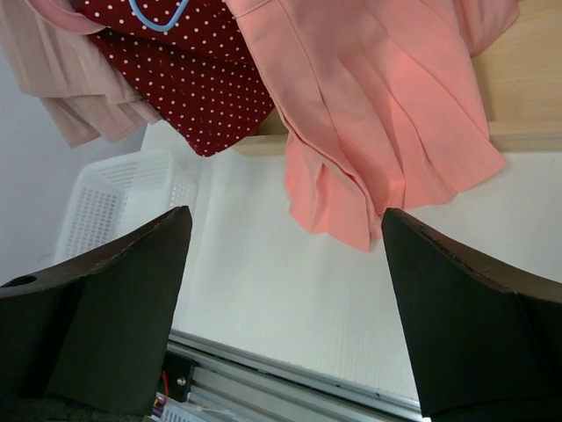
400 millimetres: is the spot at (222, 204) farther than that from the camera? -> yes
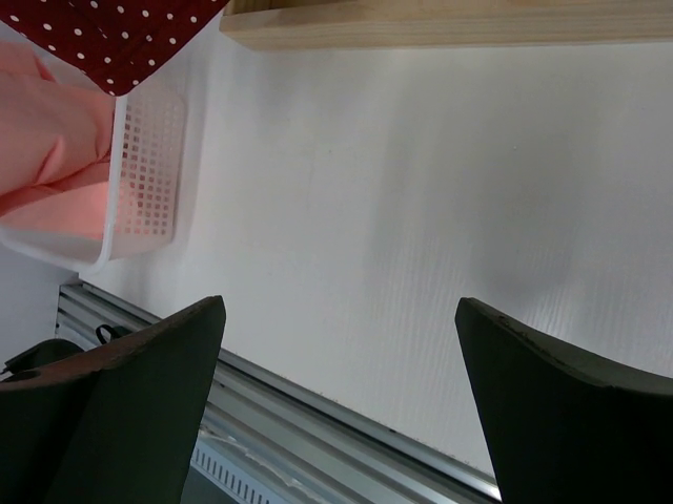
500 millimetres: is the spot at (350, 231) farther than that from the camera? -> no
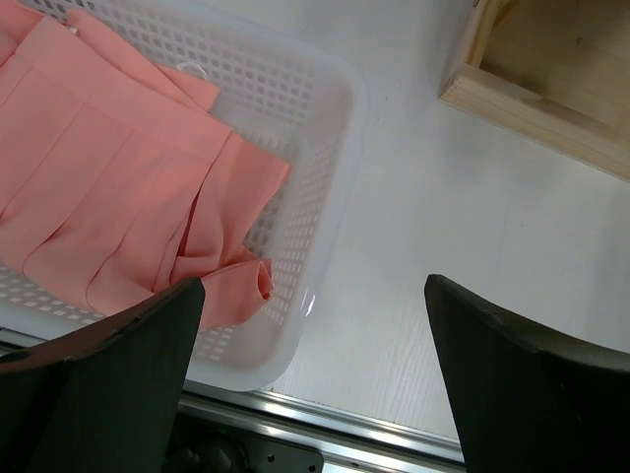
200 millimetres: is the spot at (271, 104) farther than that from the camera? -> yes
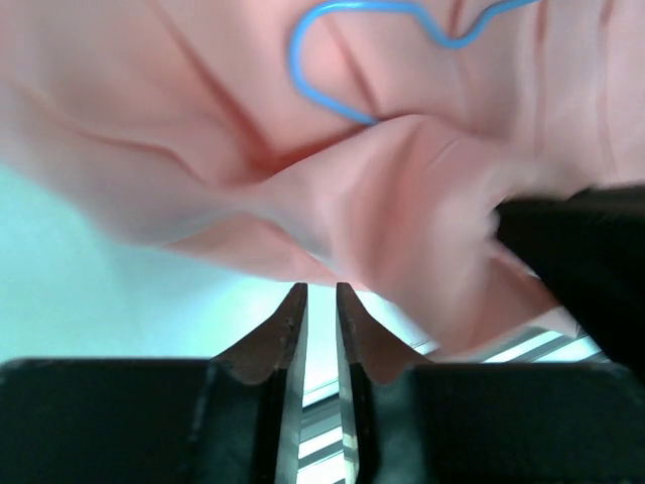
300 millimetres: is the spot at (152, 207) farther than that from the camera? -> no
